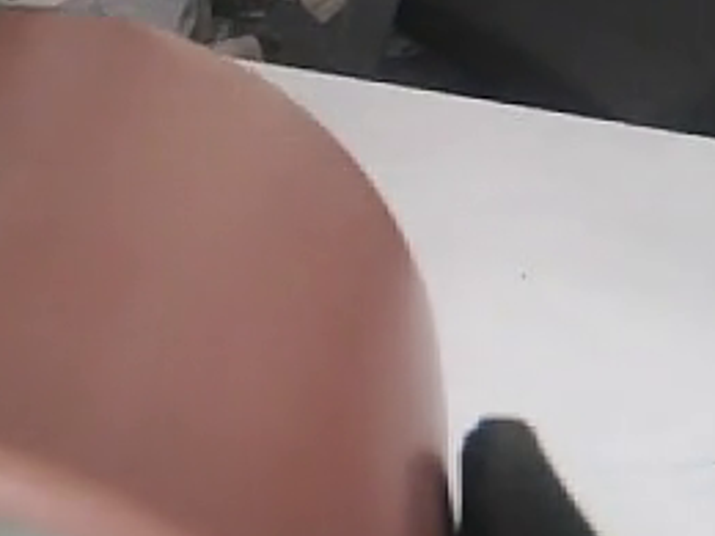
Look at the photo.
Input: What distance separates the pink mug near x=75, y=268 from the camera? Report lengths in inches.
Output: About 3.7 inches.
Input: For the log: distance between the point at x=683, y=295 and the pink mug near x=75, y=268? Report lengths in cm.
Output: roughly 46.6 centimeters
